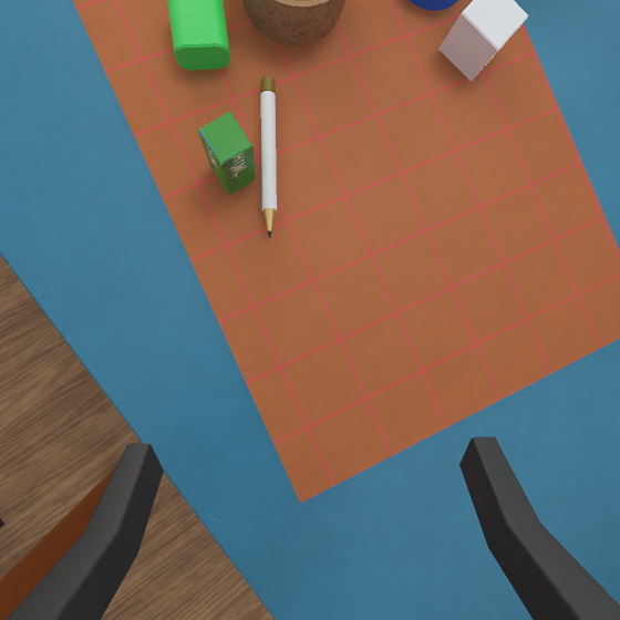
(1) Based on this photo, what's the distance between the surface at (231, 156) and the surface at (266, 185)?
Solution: 4.8 centimeters
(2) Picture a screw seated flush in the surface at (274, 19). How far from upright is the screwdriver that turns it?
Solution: 87°
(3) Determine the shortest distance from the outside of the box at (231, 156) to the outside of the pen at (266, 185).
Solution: 0.4 centimeters
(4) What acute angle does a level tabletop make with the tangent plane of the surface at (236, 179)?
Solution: 90°
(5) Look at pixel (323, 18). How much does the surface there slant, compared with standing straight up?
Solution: 3°
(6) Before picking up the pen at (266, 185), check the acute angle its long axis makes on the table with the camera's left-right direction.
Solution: 89°
